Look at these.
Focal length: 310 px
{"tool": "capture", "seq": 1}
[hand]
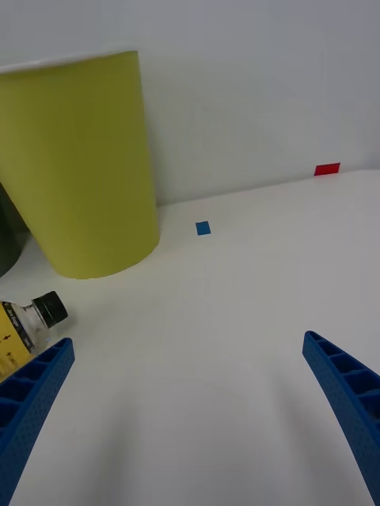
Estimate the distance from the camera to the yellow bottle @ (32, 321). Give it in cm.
roughly 27.8 cm
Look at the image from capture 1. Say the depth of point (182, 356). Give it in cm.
roughly 26.9 cm
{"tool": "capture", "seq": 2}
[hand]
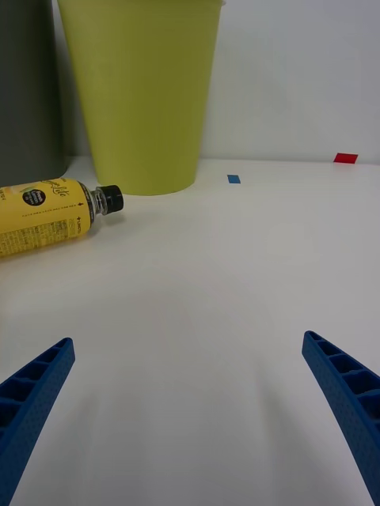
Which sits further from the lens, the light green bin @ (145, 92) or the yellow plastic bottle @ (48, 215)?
the light green bin
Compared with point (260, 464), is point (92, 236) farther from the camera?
yes
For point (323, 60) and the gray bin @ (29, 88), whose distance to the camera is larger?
point (323, 60)
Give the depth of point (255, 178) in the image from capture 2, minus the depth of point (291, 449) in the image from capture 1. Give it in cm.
31.9 cm
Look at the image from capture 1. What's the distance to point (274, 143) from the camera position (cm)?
roughly 50.8 cm
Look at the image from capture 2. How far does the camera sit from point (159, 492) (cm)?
roughly 15.3 cm
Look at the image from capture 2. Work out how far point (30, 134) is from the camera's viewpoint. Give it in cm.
roughly 41.7 cm
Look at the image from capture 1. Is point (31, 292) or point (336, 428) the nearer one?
point (336, 428)
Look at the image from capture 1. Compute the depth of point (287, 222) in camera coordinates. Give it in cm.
roughly 43.3 cm
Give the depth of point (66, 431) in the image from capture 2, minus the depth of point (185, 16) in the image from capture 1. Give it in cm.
-21.8 cm
